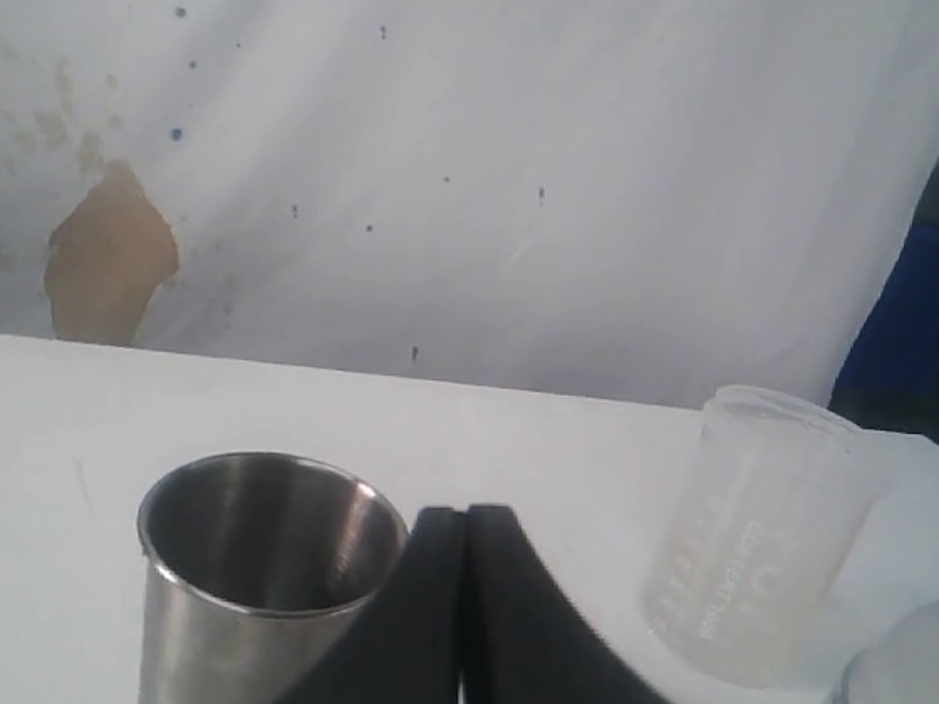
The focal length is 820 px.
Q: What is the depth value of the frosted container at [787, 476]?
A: 0.414 m
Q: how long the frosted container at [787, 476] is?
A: 0.163 m
